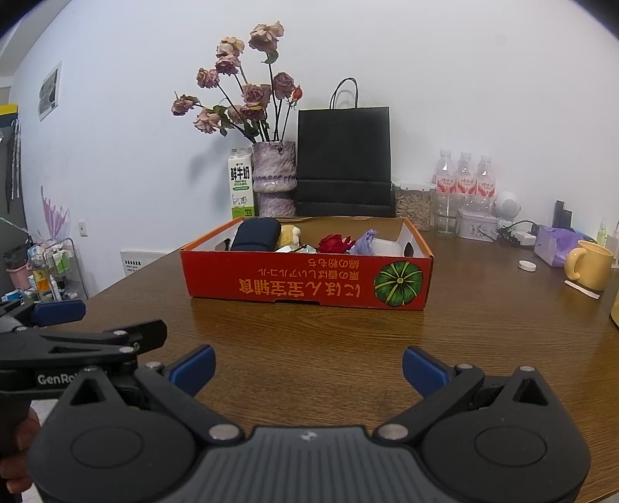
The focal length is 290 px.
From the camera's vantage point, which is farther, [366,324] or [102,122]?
[102,122]

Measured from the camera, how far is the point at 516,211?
0.65 meters

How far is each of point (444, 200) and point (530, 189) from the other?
1.089 ft

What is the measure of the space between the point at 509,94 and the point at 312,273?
2.720 feet

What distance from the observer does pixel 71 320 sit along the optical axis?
0.600ft

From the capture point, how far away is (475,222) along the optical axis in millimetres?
644

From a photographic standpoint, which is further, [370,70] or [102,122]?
[102,122]

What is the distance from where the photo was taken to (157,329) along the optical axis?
0.534 ft

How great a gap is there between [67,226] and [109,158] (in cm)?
70.5

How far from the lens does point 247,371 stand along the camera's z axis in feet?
0.84

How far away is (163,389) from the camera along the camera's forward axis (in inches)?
2.75

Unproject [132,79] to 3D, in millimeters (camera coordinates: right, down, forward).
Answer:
(-781, -880, 851)

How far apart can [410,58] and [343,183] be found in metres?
0.46

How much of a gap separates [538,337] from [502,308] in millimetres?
78

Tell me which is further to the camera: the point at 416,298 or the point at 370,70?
the point at 370,70

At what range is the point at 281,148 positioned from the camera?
0.73m

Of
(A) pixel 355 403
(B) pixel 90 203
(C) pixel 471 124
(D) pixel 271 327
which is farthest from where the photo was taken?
(B) pixel 90 203

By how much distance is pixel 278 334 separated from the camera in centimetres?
31.1

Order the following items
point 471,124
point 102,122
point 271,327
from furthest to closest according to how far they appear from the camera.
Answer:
point 102,122 → point 471,124 → point 271,327

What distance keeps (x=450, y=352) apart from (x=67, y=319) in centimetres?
36.5

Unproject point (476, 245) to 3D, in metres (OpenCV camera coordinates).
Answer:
(0.398, -0.080, 0.604)

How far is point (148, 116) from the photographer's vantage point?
2.995 feet

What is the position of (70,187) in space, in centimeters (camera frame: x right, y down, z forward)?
(-142.5, -54.7, 119.7)
